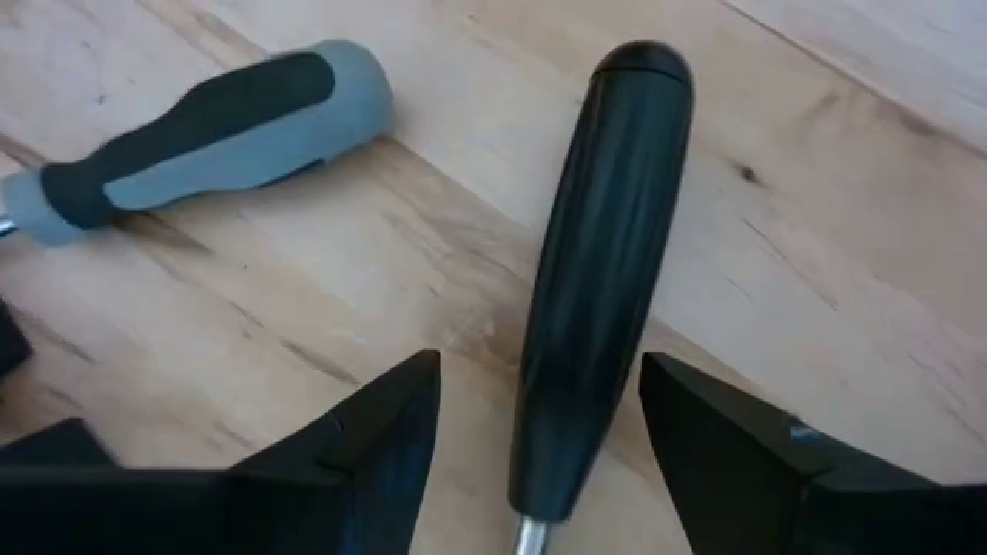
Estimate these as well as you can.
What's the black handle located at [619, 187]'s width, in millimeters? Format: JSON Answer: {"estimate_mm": 27}
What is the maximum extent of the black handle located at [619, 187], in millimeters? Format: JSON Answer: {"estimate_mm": 116}
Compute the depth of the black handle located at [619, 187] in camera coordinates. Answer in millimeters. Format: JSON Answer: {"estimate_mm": 112}
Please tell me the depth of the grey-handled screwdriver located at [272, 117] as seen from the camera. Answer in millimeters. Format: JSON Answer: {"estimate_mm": 117}
